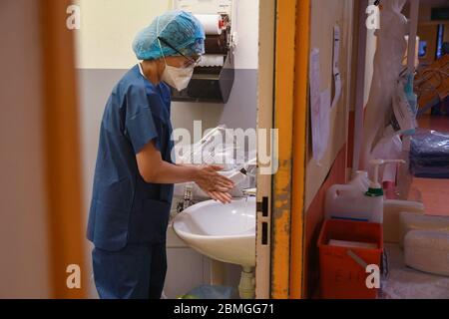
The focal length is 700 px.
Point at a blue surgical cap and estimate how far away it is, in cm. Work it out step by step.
Position in the image: (173, 34)
Endpoints: (133, 46), (204, 29)
Span in the image = sqrt((204 - 133)^2 + (46 - 29)^2) = 73 px
Actual span ≈ 27.6 cm
Depth = focal length * actual span / span in the image = 700 * 27.6 / 73 = 264.7 cm
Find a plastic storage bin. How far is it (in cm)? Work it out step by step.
Position in the image: (344, 264)
Endpoints: (341, 298), (354, 221)
Span in the image = sqrt((354 - 341)^2 + (298 - 221)^2) = 78 px
Actual span ≈ 23.4 cm
Depth = focal length * actual span / span in the image = 700 * 23.4 / 78 = 210.0 cm
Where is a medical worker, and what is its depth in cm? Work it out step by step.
Position in the image: (145, 162)
Endpoints: (121, 296), (173, 11)
Span in the image = sqrt((173 - 121)^2 + (296 - 11)^2) = 290 px
Actual span ≈ 106.9 cm
Depth = focal length * actual span / span in the image = 700 * 106.9 / 290 = 258.0 cm
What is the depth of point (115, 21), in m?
3.137
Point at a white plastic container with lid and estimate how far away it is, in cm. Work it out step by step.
Position in the image: (357, 197)
Endpoints: (326, 218), (402, 161)
Span in the image = sqrt((402 - 326)^2 + (218 - 161)^2) = 95 px
Actual span ≈ 32.5 cm
Depth = focal length * actual span / span in the image = 700 * 32.5 / 95 = 239.5 cm
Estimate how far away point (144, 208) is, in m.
2.600
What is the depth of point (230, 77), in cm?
310.4
